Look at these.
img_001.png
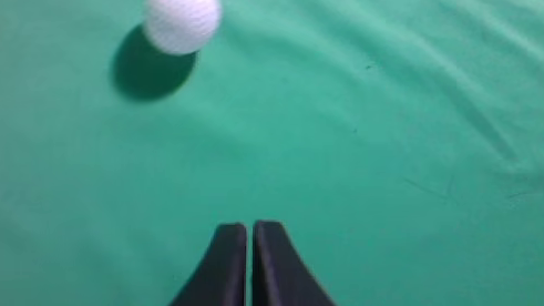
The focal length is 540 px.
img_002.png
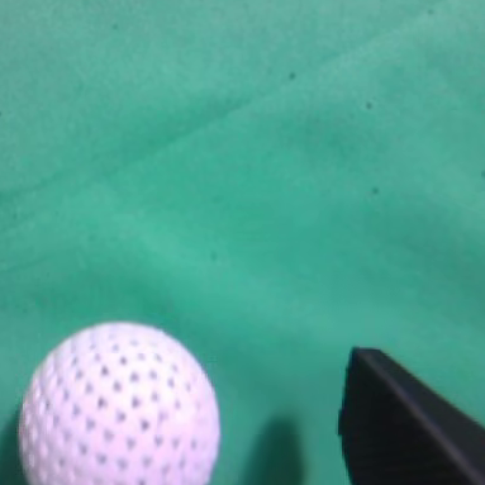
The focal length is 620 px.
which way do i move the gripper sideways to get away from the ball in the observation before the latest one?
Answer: right
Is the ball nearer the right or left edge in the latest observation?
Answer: left
